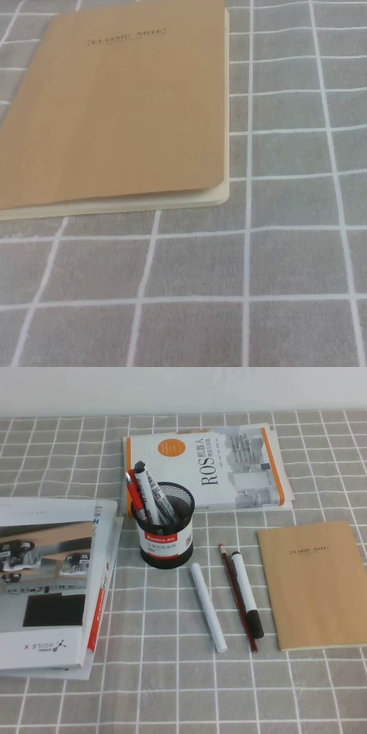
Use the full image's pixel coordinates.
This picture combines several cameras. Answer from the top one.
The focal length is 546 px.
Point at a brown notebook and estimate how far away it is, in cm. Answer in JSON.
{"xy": [119, 103], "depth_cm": 34.6}
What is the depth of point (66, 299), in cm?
25.5
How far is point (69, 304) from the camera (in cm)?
25.3
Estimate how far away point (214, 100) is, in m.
0.34
